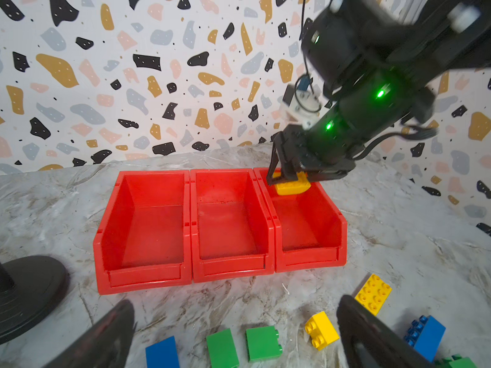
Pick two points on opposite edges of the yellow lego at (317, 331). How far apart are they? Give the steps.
True span ≈ 3.2 cm
Edges: (310, 336), (331, 324)
Span in the image = √((331 − 310)² + (336 − 324)²) = 24 px
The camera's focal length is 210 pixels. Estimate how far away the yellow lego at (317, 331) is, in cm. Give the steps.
Distance from the camera = focal length × true span / span in the image = 210 × 3.2 / 24 = 28.0 cm
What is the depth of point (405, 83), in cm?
17.7
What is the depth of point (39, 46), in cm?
35.7
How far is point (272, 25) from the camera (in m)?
0.471
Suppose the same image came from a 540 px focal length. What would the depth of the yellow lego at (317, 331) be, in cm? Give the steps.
Distance from the camera = focal length × true span / span in the image = 540 × 3.2 / 24 = 72.0 cm
